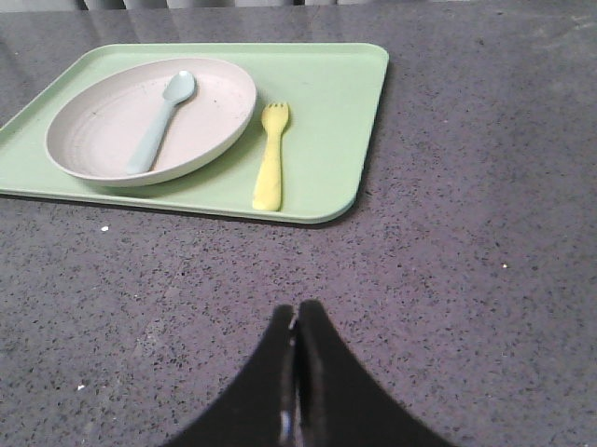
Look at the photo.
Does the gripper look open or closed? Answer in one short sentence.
The gripper looks closed, though its dark shape at the bottom is blurry.

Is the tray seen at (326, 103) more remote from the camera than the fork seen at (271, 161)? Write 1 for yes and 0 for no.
1

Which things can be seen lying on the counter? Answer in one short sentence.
There is a green tray, a pale pink plate, a light blue spoon and a yellow fork.

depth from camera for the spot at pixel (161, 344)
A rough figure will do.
290 mm

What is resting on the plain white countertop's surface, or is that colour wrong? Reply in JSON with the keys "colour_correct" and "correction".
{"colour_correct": false, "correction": "The countertop is dark and speckled, not plain white."}

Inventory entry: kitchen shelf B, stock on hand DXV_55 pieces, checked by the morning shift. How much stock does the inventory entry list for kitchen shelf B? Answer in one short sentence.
The entry lists DXV_55 pieces on hand.

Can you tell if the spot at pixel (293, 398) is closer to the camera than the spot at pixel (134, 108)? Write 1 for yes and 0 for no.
1

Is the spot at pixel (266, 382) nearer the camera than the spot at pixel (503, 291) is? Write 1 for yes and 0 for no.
1

